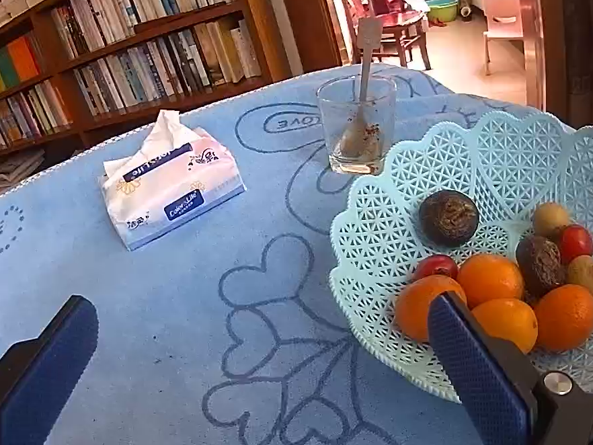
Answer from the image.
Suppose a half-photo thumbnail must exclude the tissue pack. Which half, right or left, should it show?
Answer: Right.
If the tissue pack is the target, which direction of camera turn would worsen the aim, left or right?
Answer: Right.
